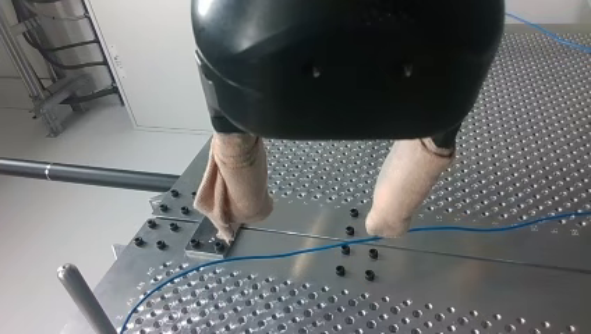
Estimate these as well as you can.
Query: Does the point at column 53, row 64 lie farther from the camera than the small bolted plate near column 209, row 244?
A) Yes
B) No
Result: A
